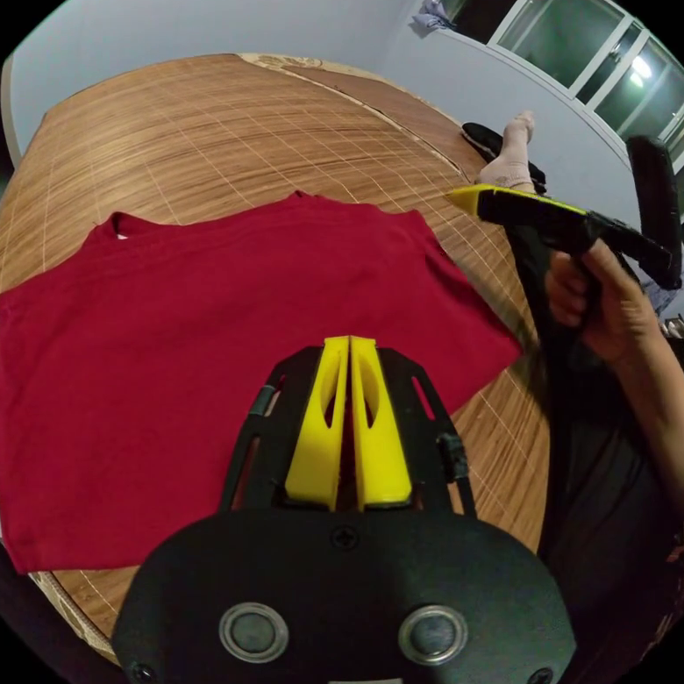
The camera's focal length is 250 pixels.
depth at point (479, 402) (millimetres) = 299
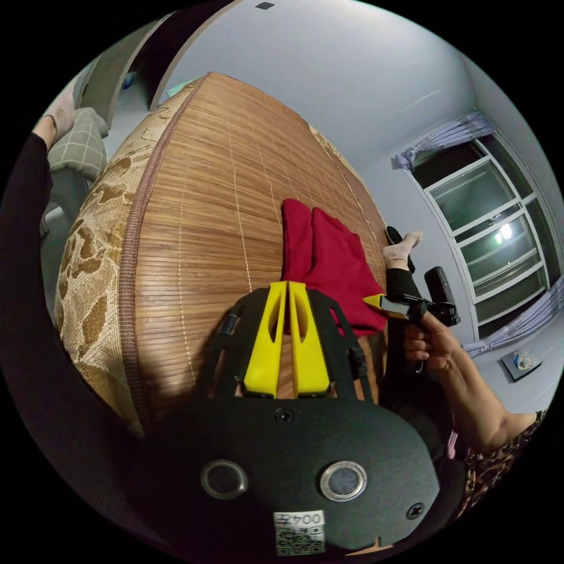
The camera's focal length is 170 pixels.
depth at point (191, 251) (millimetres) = 192
